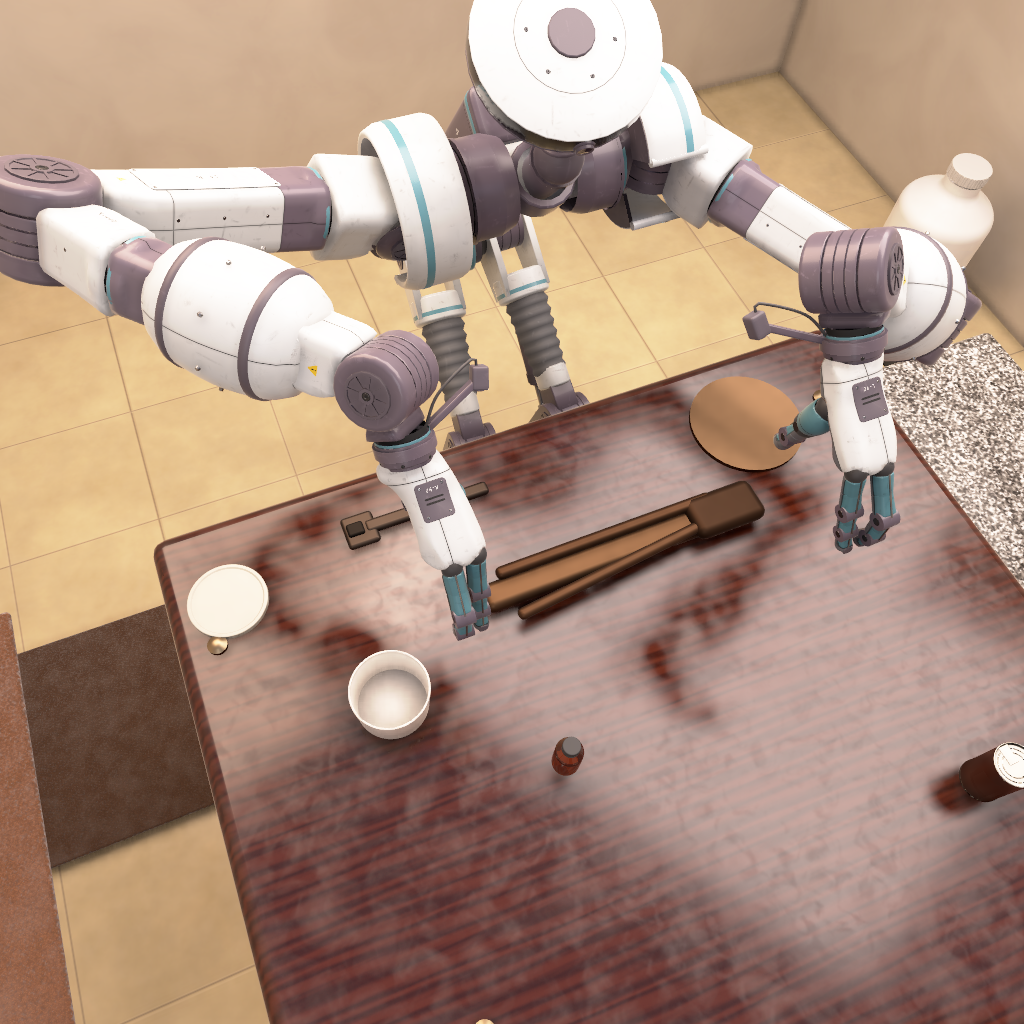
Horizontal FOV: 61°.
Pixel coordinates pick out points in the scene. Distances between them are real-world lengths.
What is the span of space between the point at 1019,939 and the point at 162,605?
1.798 metres

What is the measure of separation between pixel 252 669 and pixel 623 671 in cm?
52.0

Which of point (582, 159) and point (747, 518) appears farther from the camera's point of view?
point (747, 518)

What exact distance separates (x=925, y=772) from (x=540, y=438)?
2.432 feet

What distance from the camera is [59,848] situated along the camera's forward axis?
1798 millimetres

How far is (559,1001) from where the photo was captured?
3.366 feet

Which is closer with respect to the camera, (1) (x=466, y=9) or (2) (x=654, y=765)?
(2) (x=654, y=765)

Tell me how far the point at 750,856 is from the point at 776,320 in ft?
6.242

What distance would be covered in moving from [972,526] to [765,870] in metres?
0.654

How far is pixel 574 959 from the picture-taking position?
1048 mm

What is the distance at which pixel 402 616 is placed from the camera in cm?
125.6

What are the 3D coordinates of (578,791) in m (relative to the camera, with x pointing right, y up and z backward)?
(0.088, -0.370, -1.146)

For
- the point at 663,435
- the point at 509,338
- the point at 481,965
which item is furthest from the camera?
the point at 509,338

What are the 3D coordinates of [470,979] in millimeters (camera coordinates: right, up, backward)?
(-49, -557, -1033)

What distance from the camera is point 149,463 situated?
2.291m

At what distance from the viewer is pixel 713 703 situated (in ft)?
3.979

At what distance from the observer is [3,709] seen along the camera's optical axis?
119.0 centimetres

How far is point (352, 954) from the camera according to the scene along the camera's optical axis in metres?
1.040

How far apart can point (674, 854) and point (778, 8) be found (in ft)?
9.780

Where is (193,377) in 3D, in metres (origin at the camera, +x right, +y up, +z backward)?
(-0.895, 0.378, -2.434)

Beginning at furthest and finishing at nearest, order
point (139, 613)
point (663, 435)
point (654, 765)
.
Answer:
point (139, 613) > point (663, 435) > point (654, 765)

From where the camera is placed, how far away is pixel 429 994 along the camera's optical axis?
1023 mm
